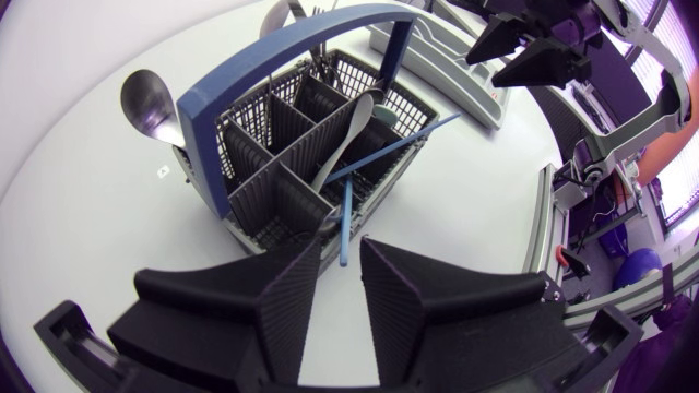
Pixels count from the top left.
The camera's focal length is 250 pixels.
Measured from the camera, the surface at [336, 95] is 24.4 cm away.
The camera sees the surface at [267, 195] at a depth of 20.5 cm.
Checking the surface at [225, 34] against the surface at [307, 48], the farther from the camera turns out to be the surface at [225, 34].
